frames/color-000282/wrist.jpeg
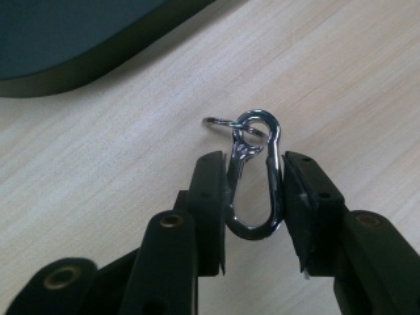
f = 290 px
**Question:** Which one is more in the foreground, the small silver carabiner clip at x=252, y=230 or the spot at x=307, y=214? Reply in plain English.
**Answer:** Weighing the small silver carabiner clip at x=252, y=230 against the spot at x=307, y=214 for camera distance, the nearer is the spot at x=307, y=214.

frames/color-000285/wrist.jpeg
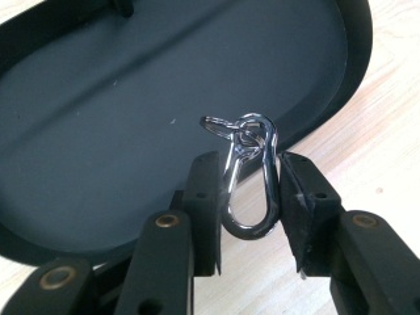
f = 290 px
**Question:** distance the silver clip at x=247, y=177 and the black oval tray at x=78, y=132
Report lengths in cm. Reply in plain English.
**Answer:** Measured in 3D, the distance from the silver clip at x=247, y=177 to the black oval tray at x=78, y=132 is 12.3 cm.

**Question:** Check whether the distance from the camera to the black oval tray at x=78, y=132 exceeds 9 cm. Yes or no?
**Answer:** Yes.

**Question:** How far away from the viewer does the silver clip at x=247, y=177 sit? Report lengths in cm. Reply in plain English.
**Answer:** From the lens, the silver clip at x=247, y=177 is about 21.1 cm away.

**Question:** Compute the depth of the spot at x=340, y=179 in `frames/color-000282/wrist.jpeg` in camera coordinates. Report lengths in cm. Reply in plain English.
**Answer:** From the lens, the spot at x=340, y=179 in `frames/color-000282/wrist.jpeg` is about 14.7 cm away.

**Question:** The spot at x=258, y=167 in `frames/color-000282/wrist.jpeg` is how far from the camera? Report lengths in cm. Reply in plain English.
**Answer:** From where the picture was taken, the spot at x=258, y=167 in `frames/color-000282/wrist.jpeg` is about 14.0 cm away.

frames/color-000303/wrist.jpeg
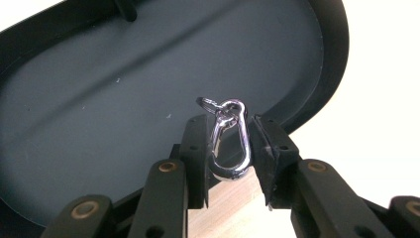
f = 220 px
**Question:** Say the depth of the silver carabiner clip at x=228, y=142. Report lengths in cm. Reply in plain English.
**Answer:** The camera sees the silver carabiner clip at x=228, y=142 at a depth of 17.5 cm.

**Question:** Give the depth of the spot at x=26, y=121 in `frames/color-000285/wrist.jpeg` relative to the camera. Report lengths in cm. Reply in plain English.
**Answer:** The distance between the lens and the spot at x=26, y=121 in `frames/color-000285/wrist.jpeg` is 19.6 cm.

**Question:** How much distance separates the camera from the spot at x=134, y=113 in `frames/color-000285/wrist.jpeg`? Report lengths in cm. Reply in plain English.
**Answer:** The distance from the camera to the spot at x=134, y=113 in `frames/color-000285/wrist.jpeg` is 20.4 cm.

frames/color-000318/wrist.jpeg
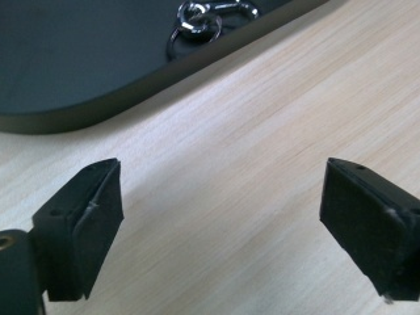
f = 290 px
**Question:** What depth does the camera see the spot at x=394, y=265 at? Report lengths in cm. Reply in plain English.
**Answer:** The spot at x=394, y=265 lies at roughly 7.0 cm from the camera.

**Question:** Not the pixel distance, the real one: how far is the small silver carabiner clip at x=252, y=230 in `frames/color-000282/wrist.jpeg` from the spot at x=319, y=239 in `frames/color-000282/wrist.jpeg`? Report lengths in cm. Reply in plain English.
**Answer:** The straight-line distance between the small silver carabiner clip at x=252, y=230 in `frames/color-000282/wrist.jpeg` and the spot at x=319, y=239 in `frames/color-000282/wrist.jpeg` is 2.7 cm.

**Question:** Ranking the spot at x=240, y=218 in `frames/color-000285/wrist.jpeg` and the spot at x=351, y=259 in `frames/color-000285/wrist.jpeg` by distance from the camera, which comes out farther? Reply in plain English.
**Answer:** In terms of distance to the camera, between the spot at x=240, y=218 in `frames/color-000285/wrist.jpeg` and the spot at x=351, y=259 in `frames/color-000285/wrist.jpeg` the larger belongs to the spot at x=240, y=218 in `frames/color-000285/wrist.jpeg`.

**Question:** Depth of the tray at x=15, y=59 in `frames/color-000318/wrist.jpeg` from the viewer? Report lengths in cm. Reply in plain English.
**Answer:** From where the picture was taken, the tray at x=15, y=59 in `frames/color-000318/wrist.jpeg` is about 13.2 cm away.

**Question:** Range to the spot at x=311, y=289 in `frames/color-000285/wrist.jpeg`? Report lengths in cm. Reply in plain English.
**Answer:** The spot at x=311, y=289 in `frames/color-000285/wrist.jpeg` sits 21.5 cm from the camera.

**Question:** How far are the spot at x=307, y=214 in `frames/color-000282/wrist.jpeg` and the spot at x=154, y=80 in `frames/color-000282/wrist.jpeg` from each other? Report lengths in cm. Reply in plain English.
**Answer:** The real-world distance between the spot at x=307, y=214 in `frames/color-000282/wrist.jpeg` and the spot at x=154, y=80 in `frames/color-000282/wrist.jpeg` is approximately 9.8 cm.

